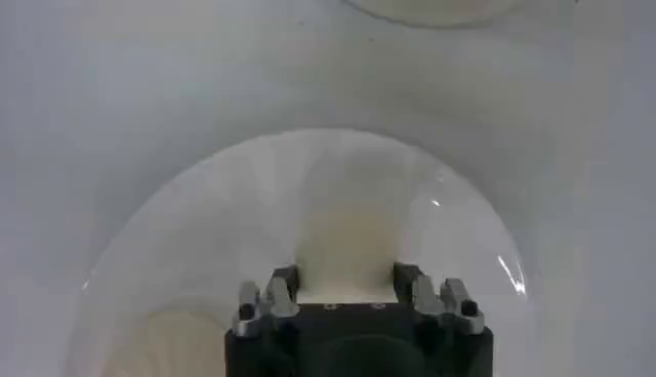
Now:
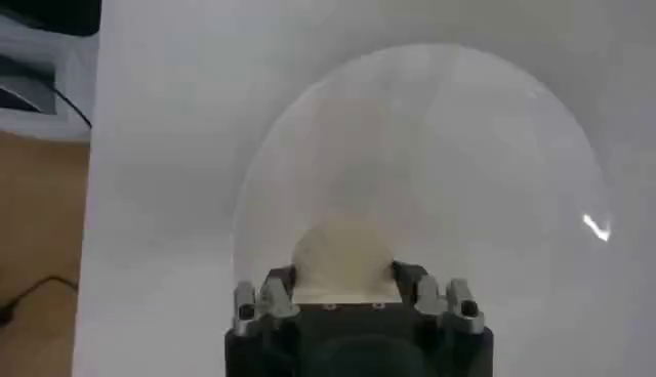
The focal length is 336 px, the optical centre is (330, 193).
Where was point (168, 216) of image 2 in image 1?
out of view
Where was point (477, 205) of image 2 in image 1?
hidden
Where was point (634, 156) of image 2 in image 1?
[563, 248]
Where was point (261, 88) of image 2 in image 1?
[116, 172]
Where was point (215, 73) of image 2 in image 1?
[56, 153]
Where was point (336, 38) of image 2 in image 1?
[213, 113]
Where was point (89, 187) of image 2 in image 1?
out of view
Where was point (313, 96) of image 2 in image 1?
[175, 186]
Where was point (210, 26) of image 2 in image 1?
[51, 95]
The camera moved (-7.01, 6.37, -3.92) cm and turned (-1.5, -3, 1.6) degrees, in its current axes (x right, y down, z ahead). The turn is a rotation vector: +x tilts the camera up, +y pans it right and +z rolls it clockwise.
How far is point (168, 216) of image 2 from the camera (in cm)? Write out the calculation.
In image 1: out of view, so can't triangulate
Depth ≈ 24.5 cm
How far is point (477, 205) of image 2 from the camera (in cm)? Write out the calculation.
In image 1: hidden, so can't triangulate
Depth ≈ 27.1 cm
